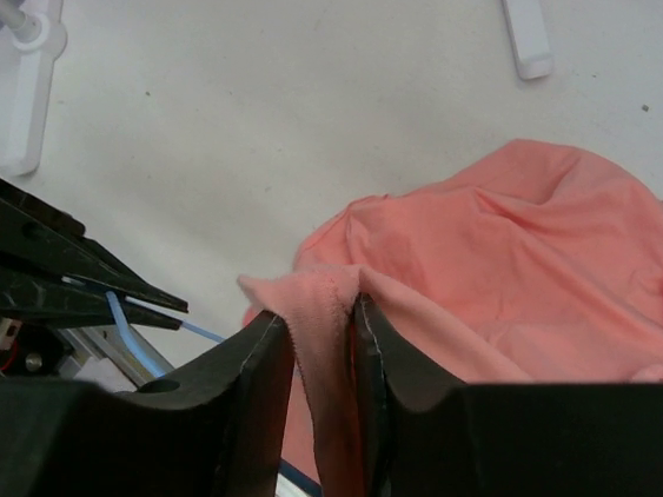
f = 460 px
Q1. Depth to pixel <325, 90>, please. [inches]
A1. 19.7 in.

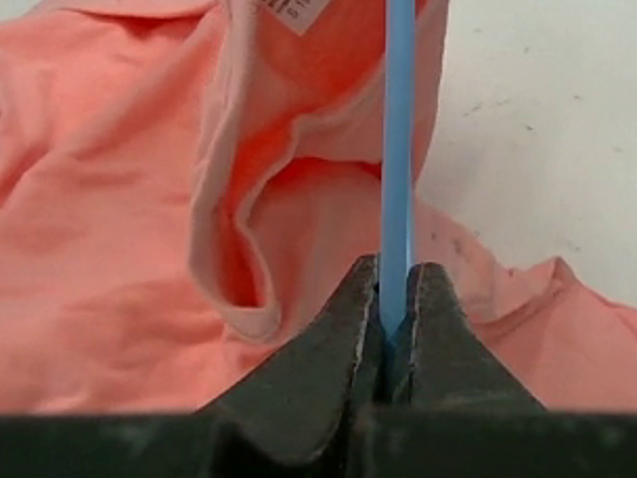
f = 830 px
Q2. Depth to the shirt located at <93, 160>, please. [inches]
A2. 17.0 in.

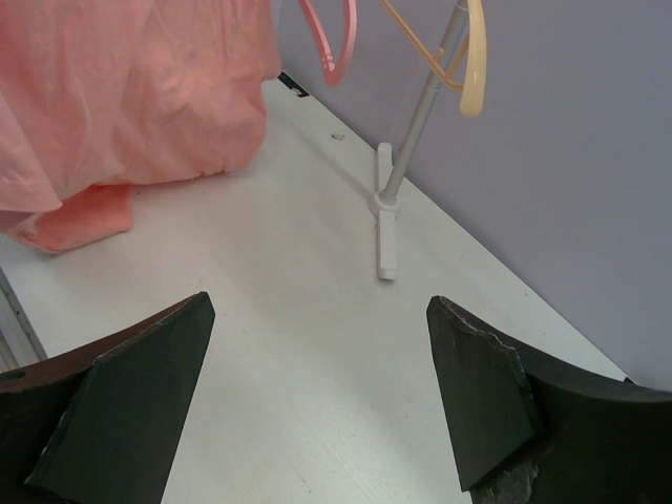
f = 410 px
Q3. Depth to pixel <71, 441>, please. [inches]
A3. 2.8 in.

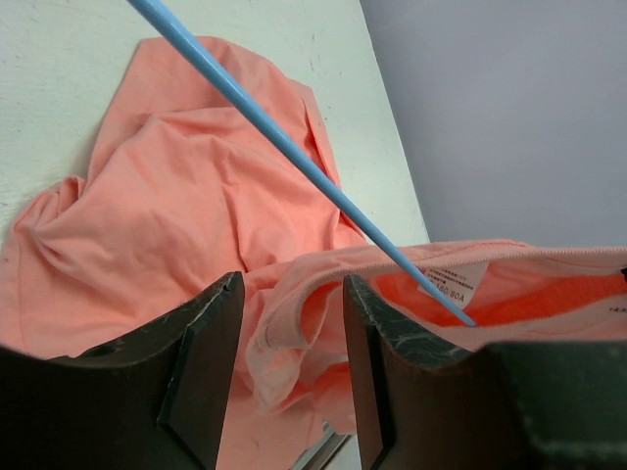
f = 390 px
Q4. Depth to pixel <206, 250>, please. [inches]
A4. 12.1 in.

